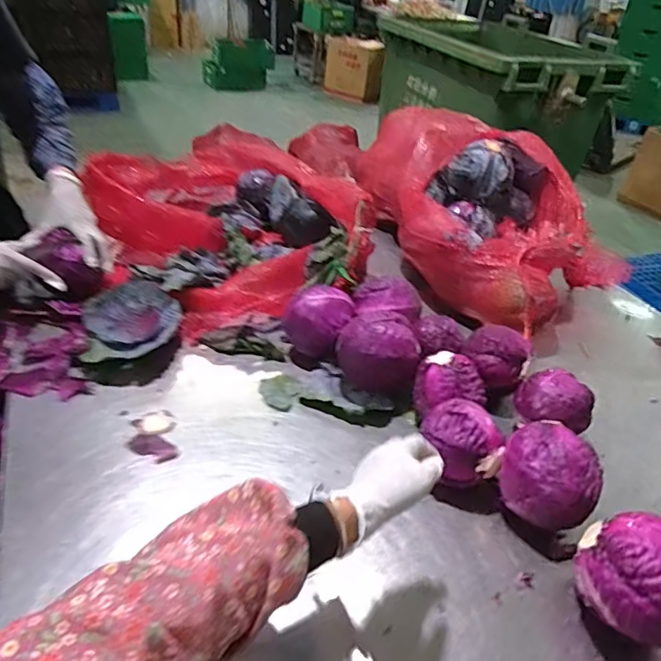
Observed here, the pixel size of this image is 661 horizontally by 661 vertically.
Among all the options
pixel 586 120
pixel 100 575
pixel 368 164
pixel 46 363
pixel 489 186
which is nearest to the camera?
pixel 100 575

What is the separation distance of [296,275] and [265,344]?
23.4cm

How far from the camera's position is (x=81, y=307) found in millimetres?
940

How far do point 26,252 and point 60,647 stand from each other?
2.710 feet

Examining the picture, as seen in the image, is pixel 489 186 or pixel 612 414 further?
pixel 489 186

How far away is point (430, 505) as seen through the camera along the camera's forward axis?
71.5 centimetres

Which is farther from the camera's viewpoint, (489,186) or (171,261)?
(489,186)

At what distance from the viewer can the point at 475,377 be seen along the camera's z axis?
0.791 metres

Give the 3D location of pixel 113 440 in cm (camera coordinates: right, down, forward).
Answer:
(-30.4, 15.4, 74.8)

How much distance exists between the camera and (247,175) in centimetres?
128.0

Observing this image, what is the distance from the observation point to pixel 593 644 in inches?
23.17

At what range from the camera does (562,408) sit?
0.762 metres

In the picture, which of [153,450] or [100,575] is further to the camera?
[153,450]

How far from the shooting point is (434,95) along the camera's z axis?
2.467 meters

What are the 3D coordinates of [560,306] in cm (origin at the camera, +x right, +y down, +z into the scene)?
(50.4, -5.3, 116.6)

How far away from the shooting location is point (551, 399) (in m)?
0.769

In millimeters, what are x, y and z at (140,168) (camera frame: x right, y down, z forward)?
(-433, -369, 1214)

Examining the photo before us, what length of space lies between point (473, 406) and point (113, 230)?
0.862 meters

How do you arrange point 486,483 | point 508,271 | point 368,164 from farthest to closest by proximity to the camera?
1. point 368,164
2. point 508,271
3. point 486,483

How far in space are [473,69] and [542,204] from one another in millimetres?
1187

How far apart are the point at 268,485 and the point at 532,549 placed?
443 mm

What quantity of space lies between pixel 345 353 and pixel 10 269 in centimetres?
62.3

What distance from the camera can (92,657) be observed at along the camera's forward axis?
277 mm
